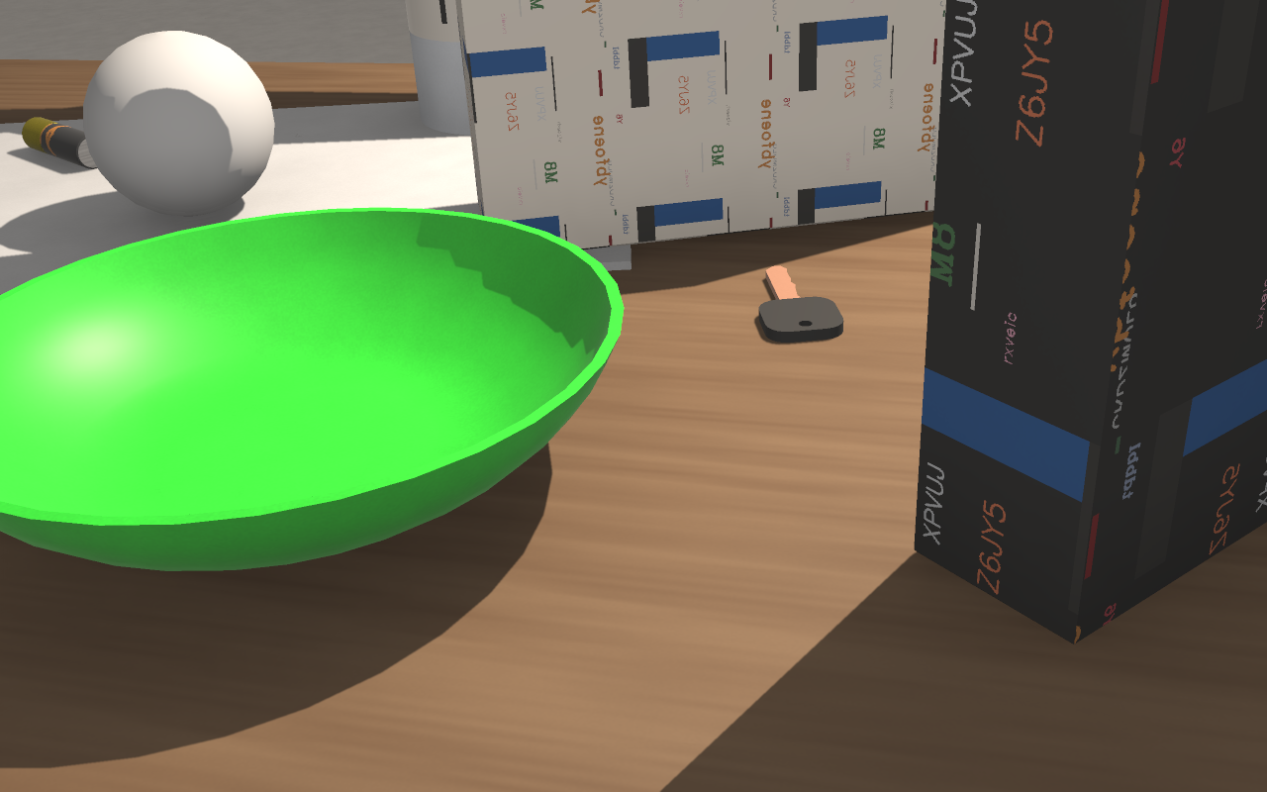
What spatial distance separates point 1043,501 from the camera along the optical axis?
0.820ft

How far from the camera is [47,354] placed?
0.346 meters

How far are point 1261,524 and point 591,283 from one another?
16.6cm

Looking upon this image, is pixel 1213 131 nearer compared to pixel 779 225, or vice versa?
pixel 1213 131

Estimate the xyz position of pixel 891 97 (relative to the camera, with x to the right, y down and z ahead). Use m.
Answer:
(0.086, -0.099, 0.438)

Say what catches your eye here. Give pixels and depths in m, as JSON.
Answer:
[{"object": "ball", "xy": [178, 123], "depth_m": 0.454}, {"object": "bowl", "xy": [288, 382], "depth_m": 0.366}]

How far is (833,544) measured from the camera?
0.291 m

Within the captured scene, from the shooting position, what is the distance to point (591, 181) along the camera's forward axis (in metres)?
0.434

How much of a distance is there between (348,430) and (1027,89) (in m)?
0.192

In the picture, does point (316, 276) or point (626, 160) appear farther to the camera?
point (626, 160)

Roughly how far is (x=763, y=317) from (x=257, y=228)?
0.151 metres

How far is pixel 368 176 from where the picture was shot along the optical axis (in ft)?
1.730

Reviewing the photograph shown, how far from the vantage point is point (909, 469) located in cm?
31.7

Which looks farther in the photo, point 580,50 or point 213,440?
point 580,50

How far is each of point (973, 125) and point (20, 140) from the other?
19.85 inches

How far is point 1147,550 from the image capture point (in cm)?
26.0

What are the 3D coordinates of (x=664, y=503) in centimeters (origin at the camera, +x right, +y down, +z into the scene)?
(0.7, 2.5, 30.9)

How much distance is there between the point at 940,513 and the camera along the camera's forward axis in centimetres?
27.5
